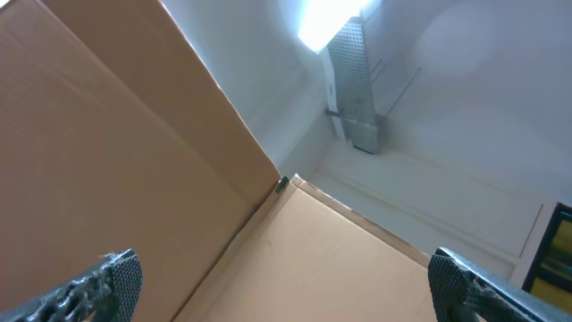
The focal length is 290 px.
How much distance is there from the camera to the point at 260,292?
88.7 cm

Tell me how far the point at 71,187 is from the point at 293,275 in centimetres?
63.1

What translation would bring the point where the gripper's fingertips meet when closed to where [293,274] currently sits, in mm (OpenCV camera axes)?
(22, 310, 793)

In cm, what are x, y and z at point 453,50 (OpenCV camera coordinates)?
(130.6, -87.2, 224.9)

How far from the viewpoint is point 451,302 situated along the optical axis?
0.082 meters

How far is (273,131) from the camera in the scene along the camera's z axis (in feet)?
9.403

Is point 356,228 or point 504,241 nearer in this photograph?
point 356,228

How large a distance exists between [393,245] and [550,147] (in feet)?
6.910

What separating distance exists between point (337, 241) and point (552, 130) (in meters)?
2.171

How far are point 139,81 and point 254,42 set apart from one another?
6.652 ft

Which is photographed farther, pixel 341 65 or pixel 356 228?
pixel 341 65

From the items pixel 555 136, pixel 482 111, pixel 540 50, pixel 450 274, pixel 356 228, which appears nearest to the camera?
pixel 450 274

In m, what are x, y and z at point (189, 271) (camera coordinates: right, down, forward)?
(-0.271, 0.306, 0.807)

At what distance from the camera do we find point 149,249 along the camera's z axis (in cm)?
67.5

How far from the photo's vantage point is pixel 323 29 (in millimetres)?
2257

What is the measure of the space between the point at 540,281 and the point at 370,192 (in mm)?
1401

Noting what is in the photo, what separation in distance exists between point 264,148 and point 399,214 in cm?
141.6

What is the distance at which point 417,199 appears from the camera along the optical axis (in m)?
2.648

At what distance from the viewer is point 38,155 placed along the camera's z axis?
1.451 ft

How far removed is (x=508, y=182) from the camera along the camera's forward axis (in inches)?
93.84

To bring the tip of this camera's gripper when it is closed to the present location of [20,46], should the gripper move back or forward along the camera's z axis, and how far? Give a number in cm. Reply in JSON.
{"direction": "forward", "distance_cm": 29.1}

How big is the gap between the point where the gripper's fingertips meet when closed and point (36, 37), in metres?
0.502

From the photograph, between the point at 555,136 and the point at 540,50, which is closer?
the point at 540,50

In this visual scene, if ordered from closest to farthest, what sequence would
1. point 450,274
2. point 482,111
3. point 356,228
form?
point 450,274 < point 356,228 < point 482,111

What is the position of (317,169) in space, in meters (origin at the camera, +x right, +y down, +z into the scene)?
(0.344, 0.084, 3.238)

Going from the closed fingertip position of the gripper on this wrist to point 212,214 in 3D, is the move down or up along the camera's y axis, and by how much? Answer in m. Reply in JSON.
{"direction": "down", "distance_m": 0.111}

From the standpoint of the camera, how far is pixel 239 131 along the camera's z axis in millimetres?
763
